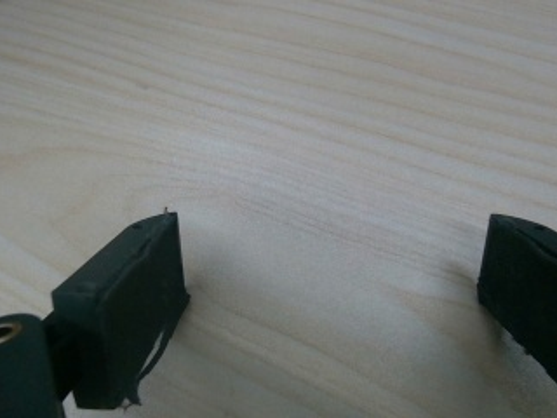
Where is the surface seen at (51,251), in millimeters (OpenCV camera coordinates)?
(-65, 12, 112)

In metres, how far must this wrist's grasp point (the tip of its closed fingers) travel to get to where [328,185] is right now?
0.015

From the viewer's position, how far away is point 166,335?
97 mm

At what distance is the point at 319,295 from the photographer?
10.1 centimetres

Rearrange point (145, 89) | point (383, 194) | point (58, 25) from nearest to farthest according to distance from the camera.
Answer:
1. point (383, 194)
2. point (145, 89)
3. point (58, 25)

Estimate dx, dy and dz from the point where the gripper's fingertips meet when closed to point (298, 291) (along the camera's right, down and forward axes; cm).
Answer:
(-0.9, 1.6, -1.0)

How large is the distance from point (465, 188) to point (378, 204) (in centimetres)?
2.8

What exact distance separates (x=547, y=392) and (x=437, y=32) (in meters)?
0.133

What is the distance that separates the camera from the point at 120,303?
6.3 centimetres

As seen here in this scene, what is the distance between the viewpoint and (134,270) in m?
0.068

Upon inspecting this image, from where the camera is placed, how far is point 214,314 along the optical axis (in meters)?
0.100

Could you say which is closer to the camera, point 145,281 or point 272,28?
point 145,281

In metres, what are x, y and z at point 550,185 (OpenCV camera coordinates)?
(0.086, -0.007, 0.114)

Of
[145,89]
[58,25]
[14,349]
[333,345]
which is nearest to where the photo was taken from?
[14,349]

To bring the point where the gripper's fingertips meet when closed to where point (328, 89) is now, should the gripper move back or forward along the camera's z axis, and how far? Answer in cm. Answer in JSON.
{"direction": "forward", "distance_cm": 2.6}

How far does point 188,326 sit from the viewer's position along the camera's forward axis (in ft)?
0.325

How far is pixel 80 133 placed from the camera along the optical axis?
133mm

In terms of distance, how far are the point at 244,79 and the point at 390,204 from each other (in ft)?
0.238

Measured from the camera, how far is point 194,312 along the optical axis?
0.101 m

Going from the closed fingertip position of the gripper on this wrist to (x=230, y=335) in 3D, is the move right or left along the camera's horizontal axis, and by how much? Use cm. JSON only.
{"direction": "left", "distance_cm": 2.7}

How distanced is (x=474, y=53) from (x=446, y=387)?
0.124 meters

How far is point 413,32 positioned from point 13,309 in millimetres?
168

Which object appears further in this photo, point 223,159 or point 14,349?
point 223,159

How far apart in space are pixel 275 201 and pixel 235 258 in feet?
0.071

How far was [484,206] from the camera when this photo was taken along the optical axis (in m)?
0.112

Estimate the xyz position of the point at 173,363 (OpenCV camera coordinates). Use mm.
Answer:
(-26, 38, 95)

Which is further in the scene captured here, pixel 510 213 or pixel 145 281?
pixel 510 213
